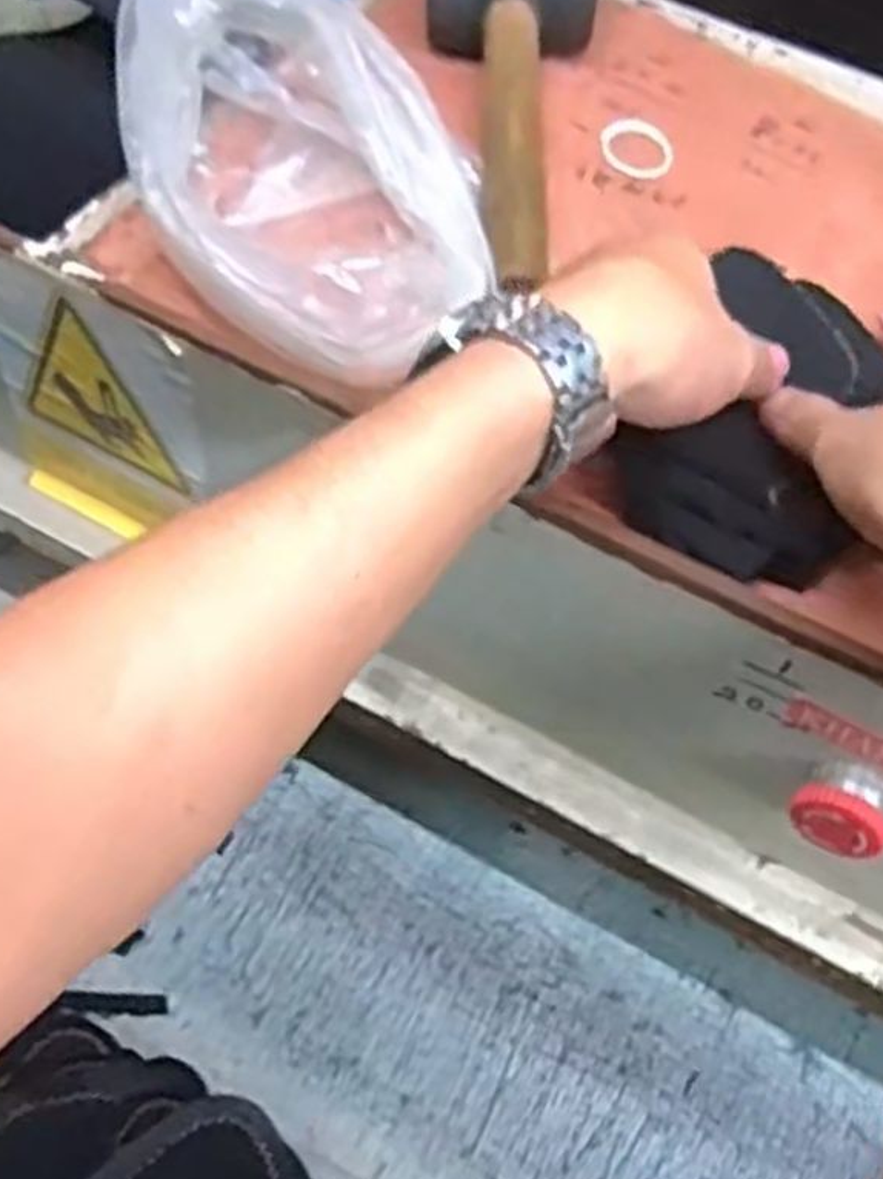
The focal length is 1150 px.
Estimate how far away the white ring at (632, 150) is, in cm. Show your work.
Opposite edges: (599, 150), (673, 150)
Actual size ≈ 3.6 cm
Size in the image = 673 - 599 = 74 px
Depth = focal length · actual size / size in the image = 1150 · 3.6 / 74 = 55.9 cm
